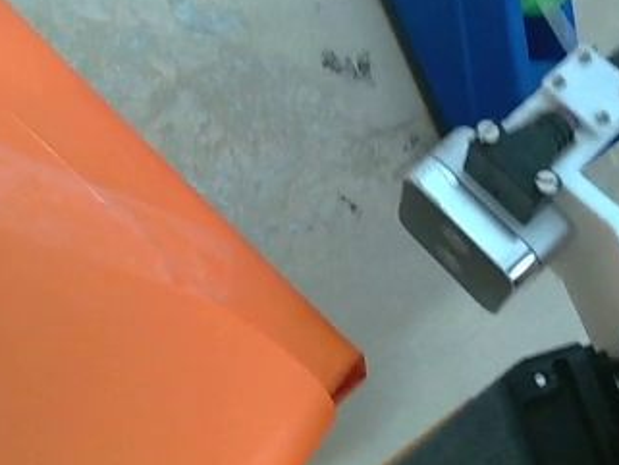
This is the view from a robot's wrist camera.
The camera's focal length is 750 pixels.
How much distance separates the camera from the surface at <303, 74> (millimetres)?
330 mm
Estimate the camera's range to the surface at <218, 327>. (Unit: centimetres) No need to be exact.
17 cm
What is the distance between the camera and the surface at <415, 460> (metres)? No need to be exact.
0.16 m
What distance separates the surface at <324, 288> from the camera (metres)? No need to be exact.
0.29 m
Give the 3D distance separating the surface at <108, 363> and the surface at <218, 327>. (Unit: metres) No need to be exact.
0.03 m
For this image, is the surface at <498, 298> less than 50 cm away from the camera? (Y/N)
Y
